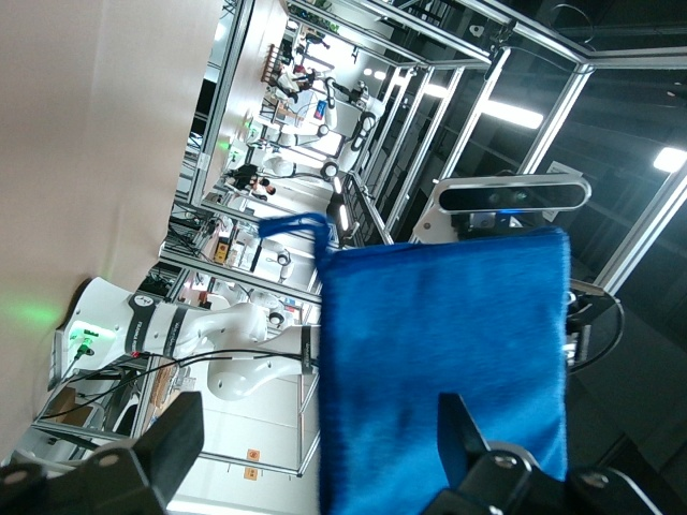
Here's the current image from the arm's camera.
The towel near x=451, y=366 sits 6.4 cm from the gripper's fingertips.
